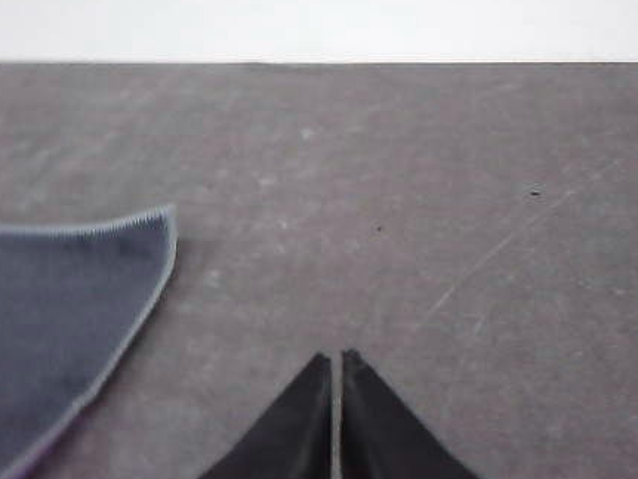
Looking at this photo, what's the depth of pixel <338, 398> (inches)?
9.0 in.
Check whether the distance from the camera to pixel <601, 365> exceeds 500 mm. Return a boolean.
False
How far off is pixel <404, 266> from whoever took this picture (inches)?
15.1 in.
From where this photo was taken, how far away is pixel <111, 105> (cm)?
62.9 cm.
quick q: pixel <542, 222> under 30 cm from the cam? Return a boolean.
False
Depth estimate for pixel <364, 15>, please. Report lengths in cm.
68.9 cm.
